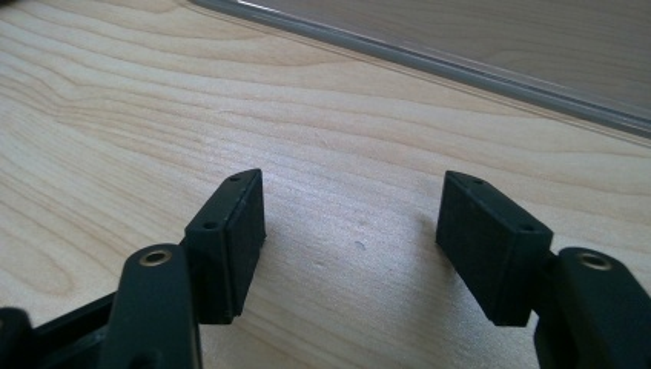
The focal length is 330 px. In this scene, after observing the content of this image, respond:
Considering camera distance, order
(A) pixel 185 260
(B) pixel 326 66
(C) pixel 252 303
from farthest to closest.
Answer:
(B) pixel 326 66 > (C) pixel 252 303 > (A) pixel 185 260

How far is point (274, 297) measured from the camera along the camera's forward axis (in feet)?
0.325

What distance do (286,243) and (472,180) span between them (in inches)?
2.31

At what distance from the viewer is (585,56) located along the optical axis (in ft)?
0.502

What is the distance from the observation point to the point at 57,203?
114 millimetres

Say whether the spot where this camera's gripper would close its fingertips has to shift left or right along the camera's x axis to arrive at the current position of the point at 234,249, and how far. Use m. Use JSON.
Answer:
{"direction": "left", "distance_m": 0.027}

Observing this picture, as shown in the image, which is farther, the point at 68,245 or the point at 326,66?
the point at 326,66

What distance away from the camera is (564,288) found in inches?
2.32

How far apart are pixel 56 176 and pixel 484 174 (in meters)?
0.155

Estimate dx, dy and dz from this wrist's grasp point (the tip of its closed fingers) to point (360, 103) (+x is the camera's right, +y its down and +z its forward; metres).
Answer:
(0.006, -0.040, 0.025)

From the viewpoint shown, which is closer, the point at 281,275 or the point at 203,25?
the point at 281,275

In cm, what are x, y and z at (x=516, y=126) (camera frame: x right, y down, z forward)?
(7.7, -2.3, 13.3)

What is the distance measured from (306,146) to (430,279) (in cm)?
6.3

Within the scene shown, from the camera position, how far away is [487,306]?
73 mm

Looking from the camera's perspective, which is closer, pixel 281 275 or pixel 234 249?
pixel 234 249

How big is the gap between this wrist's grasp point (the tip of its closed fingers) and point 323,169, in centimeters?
1.8

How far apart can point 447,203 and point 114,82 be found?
14.3 centimetres

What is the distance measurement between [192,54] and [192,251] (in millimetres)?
116

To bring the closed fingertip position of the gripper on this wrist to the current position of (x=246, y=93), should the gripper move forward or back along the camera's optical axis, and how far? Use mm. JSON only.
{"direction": "forward", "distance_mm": 27}

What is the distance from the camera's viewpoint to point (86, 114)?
134mm

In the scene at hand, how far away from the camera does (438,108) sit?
0.449 feet

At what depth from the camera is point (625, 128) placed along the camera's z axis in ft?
0.436

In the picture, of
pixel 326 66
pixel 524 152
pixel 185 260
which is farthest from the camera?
pixel 326 66

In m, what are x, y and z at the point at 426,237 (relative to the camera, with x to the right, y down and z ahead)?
(0.033, 0.018, 0.109)

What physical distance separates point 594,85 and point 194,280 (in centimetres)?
17.5

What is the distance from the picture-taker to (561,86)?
0.144m

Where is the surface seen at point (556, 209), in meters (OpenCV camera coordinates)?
(0.080, 0.009, 0.115)
